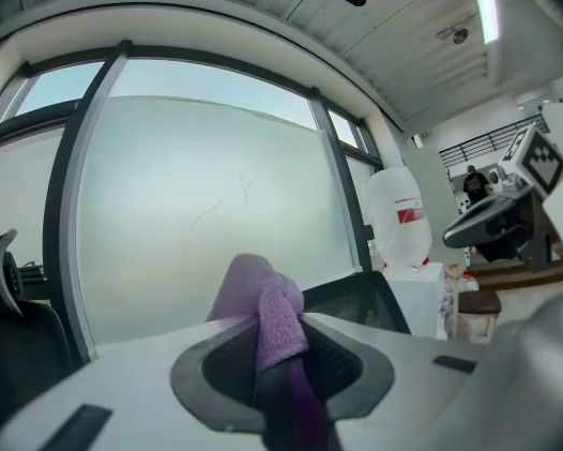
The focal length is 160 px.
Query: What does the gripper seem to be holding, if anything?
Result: A purple cloth
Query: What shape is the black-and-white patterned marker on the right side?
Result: The marker looks like a square tilted at an angle.
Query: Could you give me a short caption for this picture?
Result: A robot gripper holds up a fuzzy purple cloth in front of a large frosted window.
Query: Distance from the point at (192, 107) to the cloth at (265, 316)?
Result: 1104 mm
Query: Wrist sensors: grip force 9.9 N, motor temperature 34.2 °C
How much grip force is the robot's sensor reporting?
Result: The sensor reports a grip force of 9.9 N.
